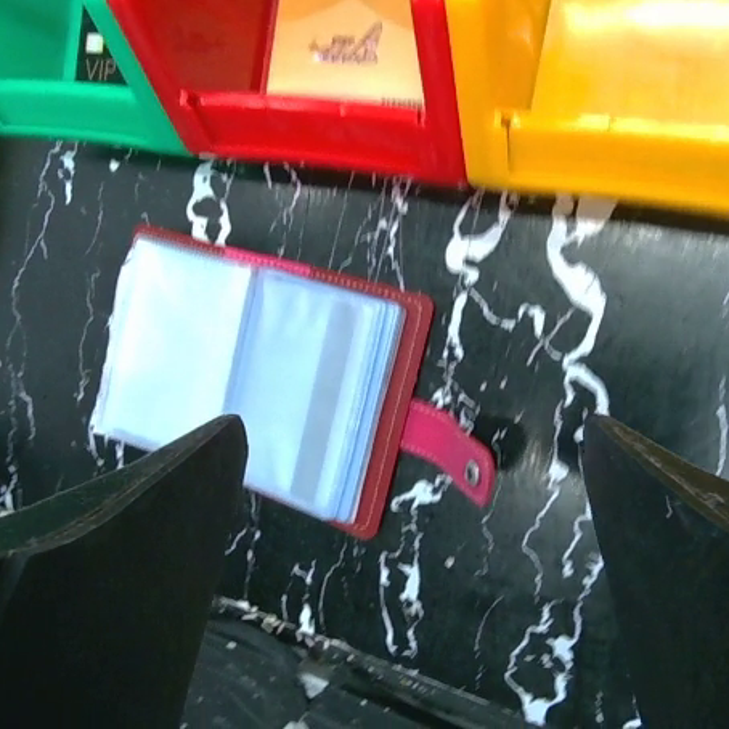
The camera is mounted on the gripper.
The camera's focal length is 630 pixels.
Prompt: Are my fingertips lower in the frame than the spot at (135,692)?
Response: No.

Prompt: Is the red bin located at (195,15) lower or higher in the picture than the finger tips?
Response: The red bin located at (195,15) is higher in the picture.

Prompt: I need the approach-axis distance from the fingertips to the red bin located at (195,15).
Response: Still 6.4 inches.

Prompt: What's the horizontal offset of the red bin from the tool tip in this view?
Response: I'd say 3.2 inches left.

